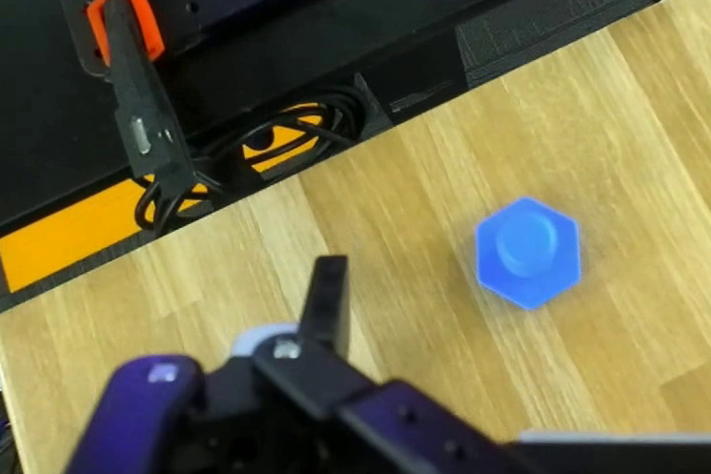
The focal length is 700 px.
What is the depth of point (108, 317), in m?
0.35
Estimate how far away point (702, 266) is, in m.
0.31
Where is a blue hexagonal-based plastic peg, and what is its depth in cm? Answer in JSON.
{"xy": [529, 254], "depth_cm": 27.3}
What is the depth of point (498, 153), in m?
0.33
